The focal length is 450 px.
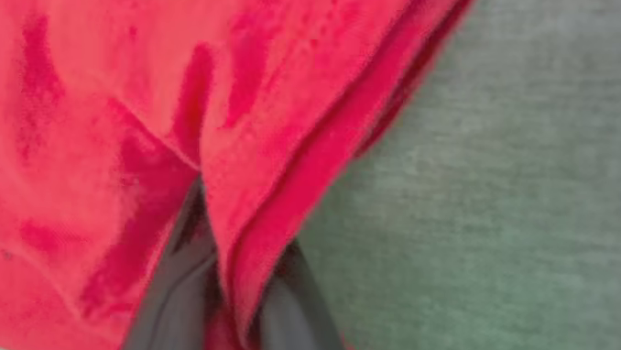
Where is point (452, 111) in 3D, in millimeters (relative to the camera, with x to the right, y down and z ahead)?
(29, -13, 99)

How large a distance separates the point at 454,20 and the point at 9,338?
15.8 cm

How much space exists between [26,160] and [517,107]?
0.378ft

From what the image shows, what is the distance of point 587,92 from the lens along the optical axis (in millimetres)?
95

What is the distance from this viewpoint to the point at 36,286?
4.95 inches

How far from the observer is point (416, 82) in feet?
0.313

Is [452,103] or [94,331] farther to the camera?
[94,331]

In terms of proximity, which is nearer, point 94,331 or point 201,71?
point 201,71

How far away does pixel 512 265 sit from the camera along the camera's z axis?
10.0 centimetres

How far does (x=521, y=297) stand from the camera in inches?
3.97

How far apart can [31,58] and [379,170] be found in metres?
0.091

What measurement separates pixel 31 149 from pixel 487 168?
10.8cm

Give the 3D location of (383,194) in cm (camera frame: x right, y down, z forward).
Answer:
(1.6, 0.4, 10.3)

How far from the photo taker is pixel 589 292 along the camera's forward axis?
0.323 feet

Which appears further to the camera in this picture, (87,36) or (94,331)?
(94,331)

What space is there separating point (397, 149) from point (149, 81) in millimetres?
56

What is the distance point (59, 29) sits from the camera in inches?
3.94

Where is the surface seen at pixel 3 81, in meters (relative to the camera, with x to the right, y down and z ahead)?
(-0.080, -0.025, 0.104)

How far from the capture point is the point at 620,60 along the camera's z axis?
93 mm

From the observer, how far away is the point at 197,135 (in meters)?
0.094
